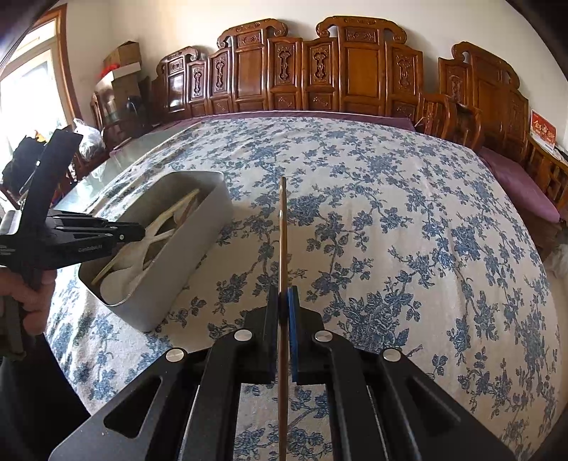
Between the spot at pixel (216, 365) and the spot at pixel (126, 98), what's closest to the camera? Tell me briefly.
That would be the spot at pixel (216, 365).
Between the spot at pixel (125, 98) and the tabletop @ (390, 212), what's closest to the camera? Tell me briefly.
That would be the tabletop @ (390, 212).
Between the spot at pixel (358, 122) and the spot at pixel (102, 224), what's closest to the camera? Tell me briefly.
That would be the spot at pixel (102, 224).
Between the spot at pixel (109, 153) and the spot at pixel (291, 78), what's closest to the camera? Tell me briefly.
That would be the spot at pixel (291, 78).
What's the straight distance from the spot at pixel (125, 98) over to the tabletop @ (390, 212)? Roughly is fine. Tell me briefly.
Best guess: 218 cm.
